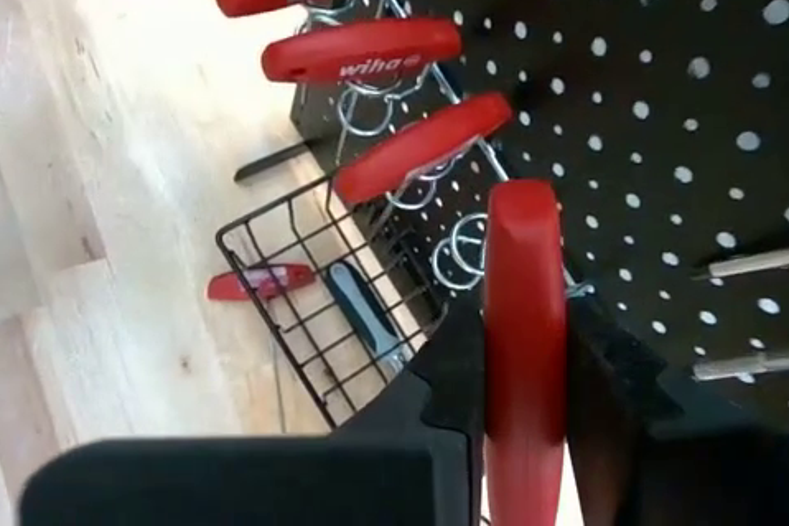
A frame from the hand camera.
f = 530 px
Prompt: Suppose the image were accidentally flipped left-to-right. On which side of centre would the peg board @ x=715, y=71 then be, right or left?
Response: left

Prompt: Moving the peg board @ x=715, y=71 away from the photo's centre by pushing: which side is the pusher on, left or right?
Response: left

